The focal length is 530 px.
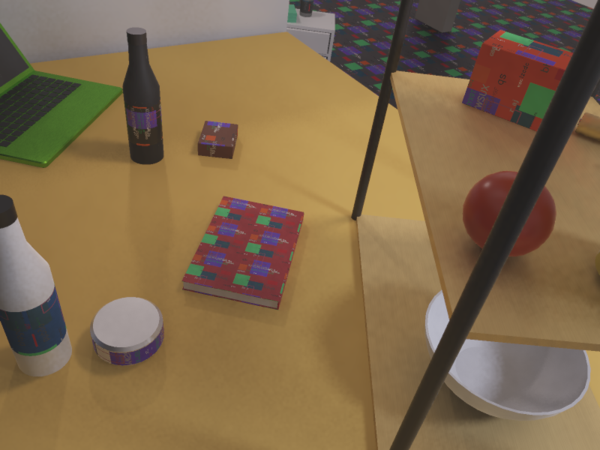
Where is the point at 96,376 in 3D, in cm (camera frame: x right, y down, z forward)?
(-23.9, 17.8, 61.7)

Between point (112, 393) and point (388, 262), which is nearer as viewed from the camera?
point (112, 393)

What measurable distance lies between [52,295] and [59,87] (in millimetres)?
690

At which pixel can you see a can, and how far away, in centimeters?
(127, 331), 62.8 centimeters

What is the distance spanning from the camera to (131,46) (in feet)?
2.701

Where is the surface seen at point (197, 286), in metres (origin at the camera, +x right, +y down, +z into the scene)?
(-0.141, 0.084, 0.726)

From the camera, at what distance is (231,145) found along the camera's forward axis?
3.207 feet

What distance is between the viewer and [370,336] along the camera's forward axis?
0.698 meters

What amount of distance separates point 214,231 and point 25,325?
315 millimetres

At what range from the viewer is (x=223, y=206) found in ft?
2.800

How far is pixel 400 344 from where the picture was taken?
693mm

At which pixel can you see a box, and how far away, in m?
[516,78], 0.620 m

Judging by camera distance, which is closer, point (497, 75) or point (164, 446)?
point (164, 446)

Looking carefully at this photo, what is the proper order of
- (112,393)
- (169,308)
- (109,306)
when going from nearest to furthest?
1. (112,393)
2. (109,306)
3. (169,308)

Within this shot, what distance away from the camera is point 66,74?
1.170 meters

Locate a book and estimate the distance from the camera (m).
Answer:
[245,253], 0.777 m

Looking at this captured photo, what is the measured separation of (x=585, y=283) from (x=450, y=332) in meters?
0.147

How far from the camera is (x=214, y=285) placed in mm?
722

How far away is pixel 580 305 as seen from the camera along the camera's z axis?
418mm

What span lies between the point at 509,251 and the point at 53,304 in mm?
468

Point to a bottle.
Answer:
(142,102)
